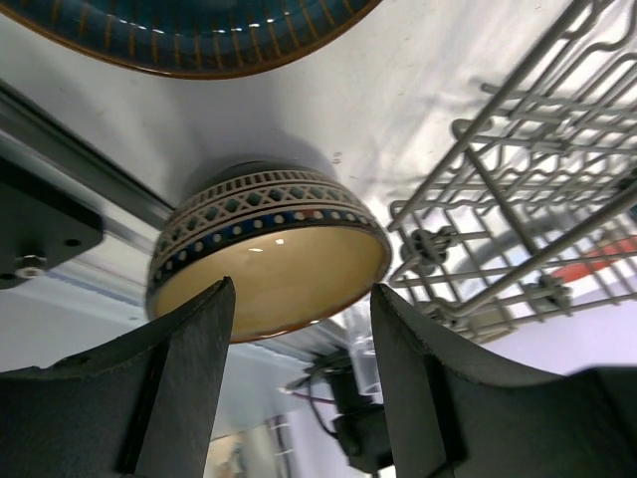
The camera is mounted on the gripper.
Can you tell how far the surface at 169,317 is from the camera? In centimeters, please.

10.4

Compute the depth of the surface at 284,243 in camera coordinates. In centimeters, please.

21.8

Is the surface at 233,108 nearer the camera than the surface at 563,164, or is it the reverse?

surface at 233,108

